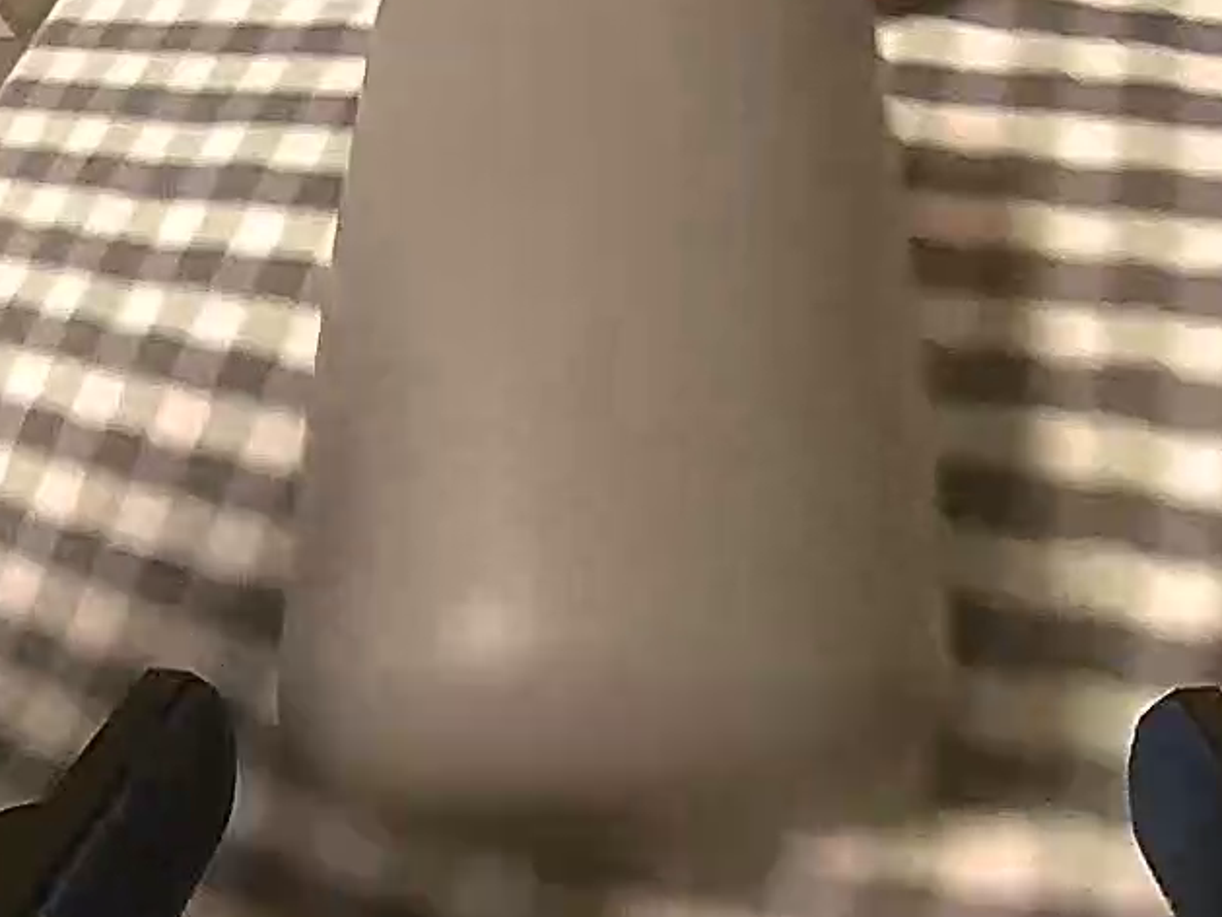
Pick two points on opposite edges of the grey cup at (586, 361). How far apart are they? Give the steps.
Real span ≈ 6.2 cm
Endpoints: (319, 361), (921, 361)
Span in the image = 921 − 319 = 602 px
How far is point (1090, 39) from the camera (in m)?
0.20
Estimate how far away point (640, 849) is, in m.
0.14
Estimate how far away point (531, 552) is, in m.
0.10
